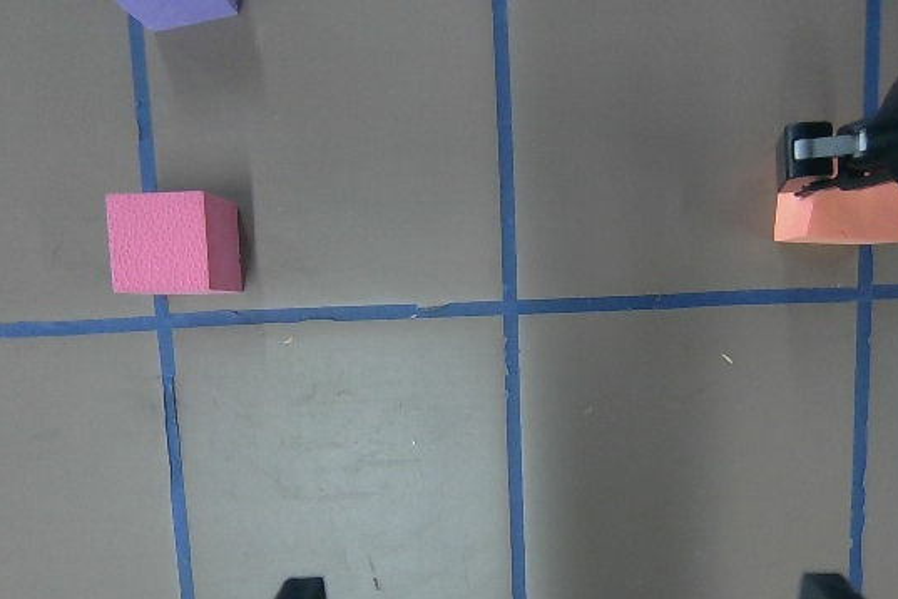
Suppose you drive the end effector forward by 0.6 m. Would you still come up short of the pinkish-red block @ x=174, y=241? Answer: no
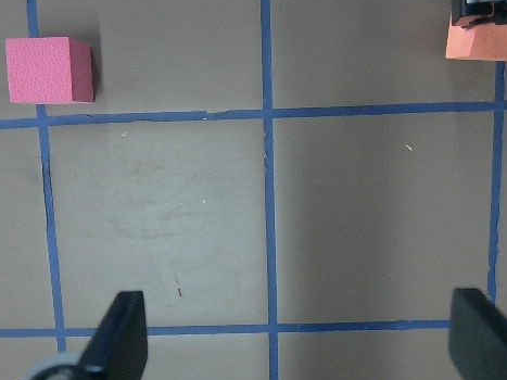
Suppose you drive the end effector forward by 0.2 m. Would you still come up short of the pinkish-red block @ x=50, y=68? Answer: yes
